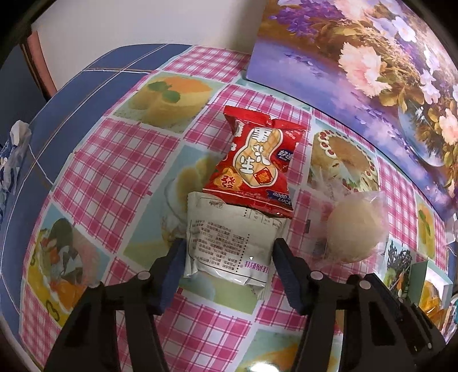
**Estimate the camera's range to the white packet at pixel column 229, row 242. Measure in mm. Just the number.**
111

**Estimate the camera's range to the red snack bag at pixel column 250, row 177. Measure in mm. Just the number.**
123

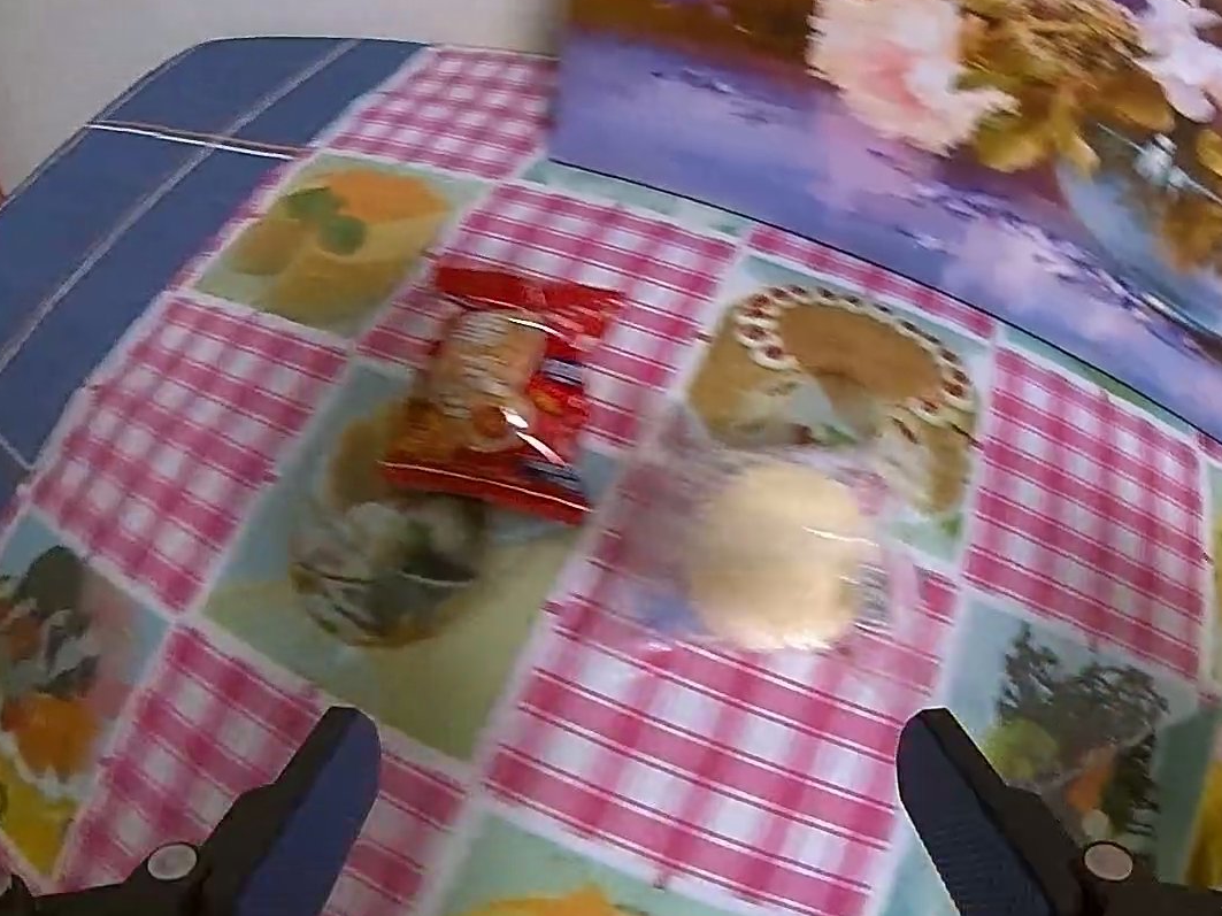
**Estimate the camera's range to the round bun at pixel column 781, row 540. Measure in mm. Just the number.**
191

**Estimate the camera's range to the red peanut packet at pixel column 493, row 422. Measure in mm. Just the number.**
217

